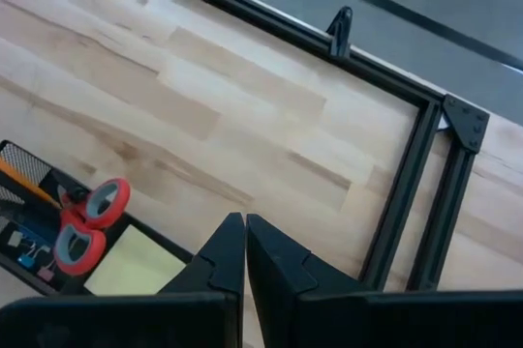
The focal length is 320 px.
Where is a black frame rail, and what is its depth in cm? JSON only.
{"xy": [439, 105], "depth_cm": 40.5}
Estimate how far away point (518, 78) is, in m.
1.616
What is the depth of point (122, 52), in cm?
41.2
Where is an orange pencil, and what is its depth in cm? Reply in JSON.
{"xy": [8, 168], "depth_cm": 27.0}
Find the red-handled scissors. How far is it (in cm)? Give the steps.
Location: (88, 216)
Edges: (60, 268), (101, 185)
Apparent size = √((101 − 60)² + (268 − 185)²) = 93 px
Physical size ≈ 6.5 cm
Distance from the camera = focal length × physical size ÷ apparent size = 320 × 6.5 ÷ 93 = 22.4 cm
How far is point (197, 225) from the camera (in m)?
0.362
